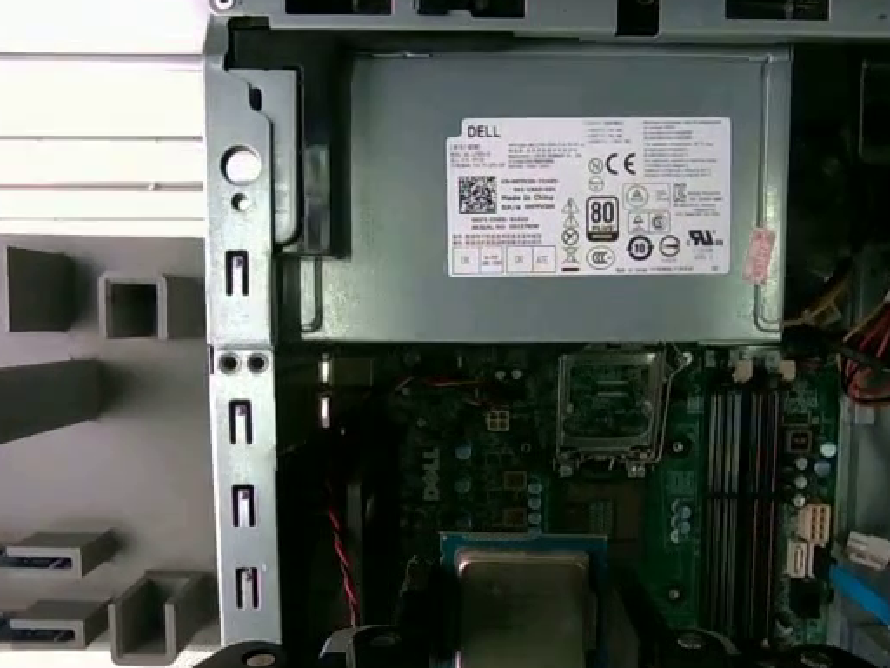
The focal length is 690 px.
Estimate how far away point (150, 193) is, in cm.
33.9
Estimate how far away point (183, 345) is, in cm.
34.2
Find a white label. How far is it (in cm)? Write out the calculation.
Location: (605, 195)
Edge pixels: (447, 198), (729, 196)
Apparent size = √((729 - 447)² + (198 - 196)²) = 282 px
True size ≈ 7.7 cm
Distance = focal length × true size / apparent size = 690 × 7.7 / 282 = 18.8 cm
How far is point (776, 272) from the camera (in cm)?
19.1
